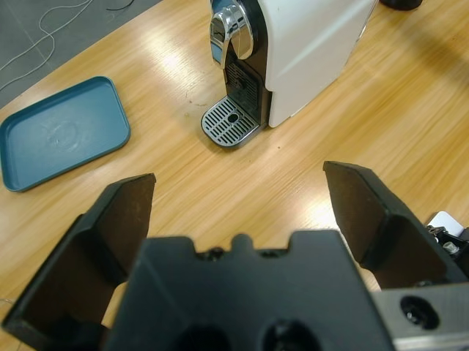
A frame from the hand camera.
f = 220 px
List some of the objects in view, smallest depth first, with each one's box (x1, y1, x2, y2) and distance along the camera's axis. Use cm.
1. white coffee machine: [202, 0, 376, 148], 23.4 cm
2. blue plastic tray: [0, 77, 130, 191], 40.3 cm

